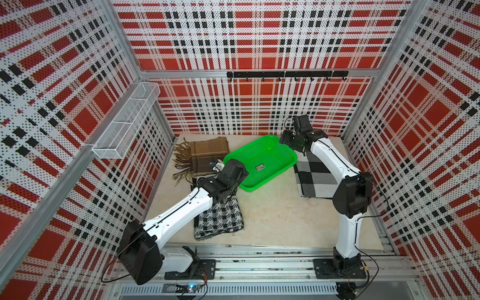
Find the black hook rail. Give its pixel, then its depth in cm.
(329, 75), 90.5 cm
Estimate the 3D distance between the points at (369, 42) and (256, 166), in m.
0.804
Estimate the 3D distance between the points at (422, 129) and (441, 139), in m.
0.085
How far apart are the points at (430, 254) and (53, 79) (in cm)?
139.1
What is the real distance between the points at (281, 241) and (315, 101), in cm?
79.0
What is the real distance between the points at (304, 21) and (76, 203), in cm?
107.8
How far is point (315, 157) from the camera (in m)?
1.112
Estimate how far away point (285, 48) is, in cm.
84.5
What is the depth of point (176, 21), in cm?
76.0
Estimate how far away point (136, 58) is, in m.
0.857
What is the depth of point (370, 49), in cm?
85.2
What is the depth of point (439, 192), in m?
0.653
